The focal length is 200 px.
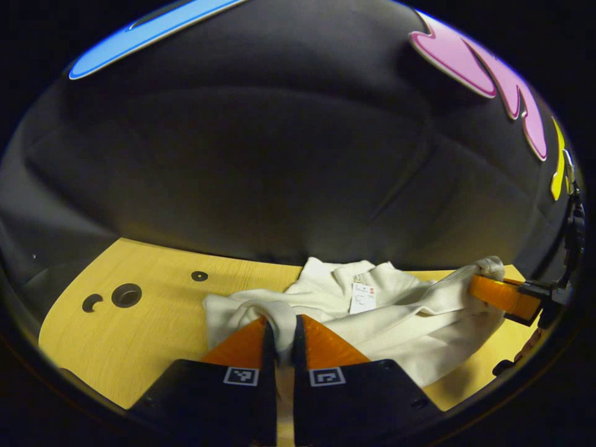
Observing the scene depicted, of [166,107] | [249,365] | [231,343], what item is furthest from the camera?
[166,107]

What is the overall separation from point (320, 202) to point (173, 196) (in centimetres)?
17.4

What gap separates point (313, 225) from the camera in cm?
23.3

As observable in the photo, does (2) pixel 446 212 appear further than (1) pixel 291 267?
No

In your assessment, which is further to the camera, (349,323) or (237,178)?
(237,178)

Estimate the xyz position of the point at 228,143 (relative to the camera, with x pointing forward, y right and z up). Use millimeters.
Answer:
(156, -61, 82)

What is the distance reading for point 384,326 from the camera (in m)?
0.146

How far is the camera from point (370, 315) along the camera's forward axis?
159 millimetres

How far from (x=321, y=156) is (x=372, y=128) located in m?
0.053

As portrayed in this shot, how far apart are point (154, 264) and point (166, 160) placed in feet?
0.669

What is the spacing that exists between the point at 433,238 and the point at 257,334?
0.884 ft

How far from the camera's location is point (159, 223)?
0.799 feet

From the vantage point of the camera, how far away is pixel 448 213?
0.206 meters

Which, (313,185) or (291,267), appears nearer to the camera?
(313,185)

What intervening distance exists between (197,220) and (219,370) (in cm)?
22.0

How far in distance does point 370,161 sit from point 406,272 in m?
0.226

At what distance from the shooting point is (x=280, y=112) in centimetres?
13.5

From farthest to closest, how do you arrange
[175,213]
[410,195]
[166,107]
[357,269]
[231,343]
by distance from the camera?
[357,269], [175,213], [410,195], [166,107], [231,343]

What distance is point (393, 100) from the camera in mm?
119

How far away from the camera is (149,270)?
243mm

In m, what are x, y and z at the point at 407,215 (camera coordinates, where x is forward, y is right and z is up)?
(0.213, 0.132, 0.011)

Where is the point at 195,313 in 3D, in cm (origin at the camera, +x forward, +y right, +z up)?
(19.6, -12.4, -12.5)

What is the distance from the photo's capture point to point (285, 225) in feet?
0.774
